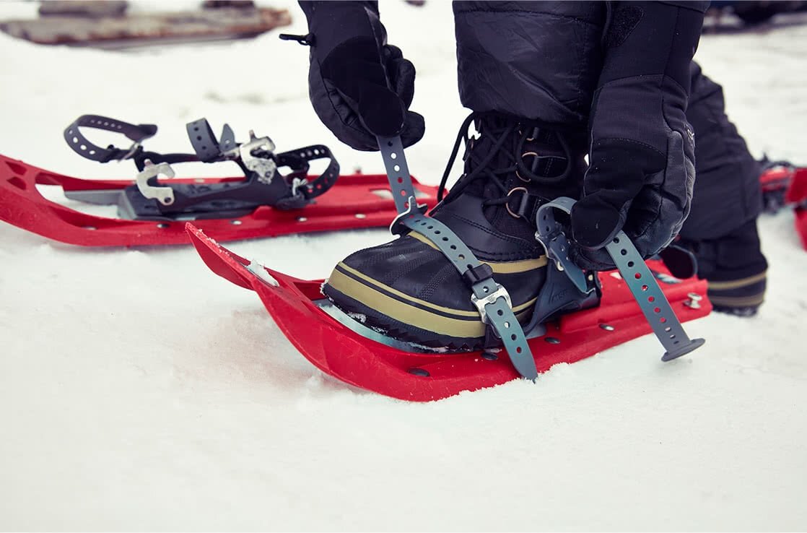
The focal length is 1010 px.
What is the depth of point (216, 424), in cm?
76.9
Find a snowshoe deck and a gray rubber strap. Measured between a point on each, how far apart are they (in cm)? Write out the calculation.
Snowshoe deck: at (437, 369), depth: about 89.0 cm
Gray rubber strap: at (460, 258), depth: about 90.9 cm
Difference across the image: about 9.9 cm
Depth difference = 90.9 - 89.0 = 1.9 cm
Straight-line distance = sqrt(difference across the image^2 + depth difference^2) = sqrt(9.9^2 + 1.9^2) = 10.1 cm
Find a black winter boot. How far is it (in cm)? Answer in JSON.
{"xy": [487, 230], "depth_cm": 94.1}
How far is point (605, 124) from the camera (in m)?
0.858
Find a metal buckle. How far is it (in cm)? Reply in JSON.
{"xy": [258, 162], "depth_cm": 120.3}
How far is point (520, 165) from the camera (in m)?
0.937
